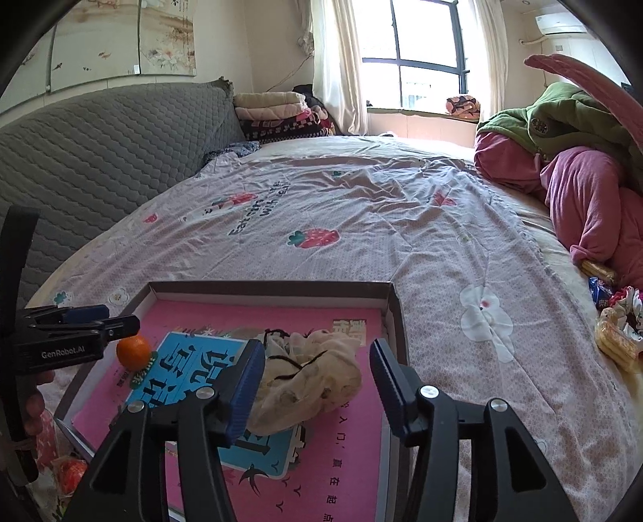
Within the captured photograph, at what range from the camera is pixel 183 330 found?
23.5 centimetres

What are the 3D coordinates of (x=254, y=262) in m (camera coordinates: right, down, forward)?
(-0.089, -0.025, 0.331)

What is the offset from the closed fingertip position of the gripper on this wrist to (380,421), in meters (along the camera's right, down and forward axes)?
(0.039, 0.057, 0.012)

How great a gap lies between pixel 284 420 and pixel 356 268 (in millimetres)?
216

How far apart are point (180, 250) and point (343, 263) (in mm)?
276

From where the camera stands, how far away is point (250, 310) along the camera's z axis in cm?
24.8

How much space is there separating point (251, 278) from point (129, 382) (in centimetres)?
19.7

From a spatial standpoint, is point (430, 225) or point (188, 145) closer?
point (430, 225)

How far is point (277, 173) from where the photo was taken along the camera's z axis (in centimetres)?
66.1

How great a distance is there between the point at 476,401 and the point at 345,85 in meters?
2.63

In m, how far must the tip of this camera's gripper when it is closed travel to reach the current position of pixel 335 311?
0.11

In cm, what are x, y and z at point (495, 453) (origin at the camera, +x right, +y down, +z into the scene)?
(4.9, 4.9, 4.3)

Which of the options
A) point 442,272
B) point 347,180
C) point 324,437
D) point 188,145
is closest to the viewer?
point 324,437

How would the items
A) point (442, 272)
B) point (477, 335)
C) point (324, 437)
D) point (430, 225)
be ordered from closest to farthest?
point (324, 437) < point (477, 335) < point (442, 272) < point (430, 225)

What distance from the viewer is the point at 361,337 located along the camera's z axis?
0.20 metres

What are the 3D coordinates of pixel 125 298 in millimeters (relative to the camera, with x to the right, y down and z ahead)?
(-288, 26, 285)

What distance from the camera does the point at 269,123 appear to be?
1496 millimetres

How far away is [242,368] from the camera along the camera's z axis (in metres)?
0.09

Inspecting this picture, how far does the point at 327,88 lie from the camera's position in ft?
6.13

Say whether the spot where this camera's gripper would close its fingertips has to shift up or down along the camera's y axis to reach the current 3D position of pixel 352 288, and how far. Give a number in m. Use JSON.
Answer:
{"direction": "up", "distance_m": 0.030}

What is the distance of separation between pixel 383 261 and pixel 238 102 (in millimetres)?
1804

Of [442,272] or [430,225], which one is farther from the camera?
[430,225]

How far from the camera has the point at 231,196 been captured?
543mm

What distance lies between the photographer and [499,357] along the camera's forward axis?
0.17m

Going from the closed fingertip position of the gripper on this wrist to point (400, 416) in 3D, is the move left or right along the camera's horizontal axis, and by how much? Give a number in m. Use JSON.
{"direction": "right", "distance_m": 0.026}

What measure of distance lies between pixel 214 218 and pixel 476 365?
1.606ft
